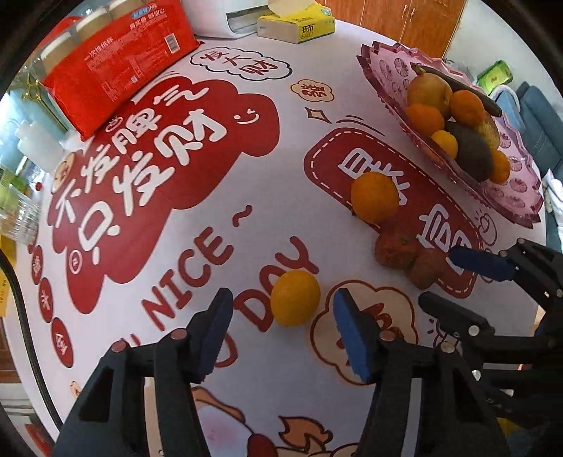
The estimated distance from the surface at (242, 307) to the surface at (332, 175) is 0.129 metres.
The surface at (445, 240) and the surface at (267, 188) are 0.169 metres apart.
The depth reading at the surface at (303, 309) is 0.124 metres.
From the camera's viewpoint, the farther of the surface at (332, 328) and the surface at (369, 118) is the surface at (369, 118).
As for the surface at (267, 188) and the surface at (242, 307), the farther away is the surface at (267, 188).
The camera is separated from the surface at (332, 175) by 0.177 metres.
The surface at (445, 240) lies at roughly 0.157 metres from the camera.
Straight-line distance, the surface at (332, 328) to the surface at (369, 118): 0.216 metres.
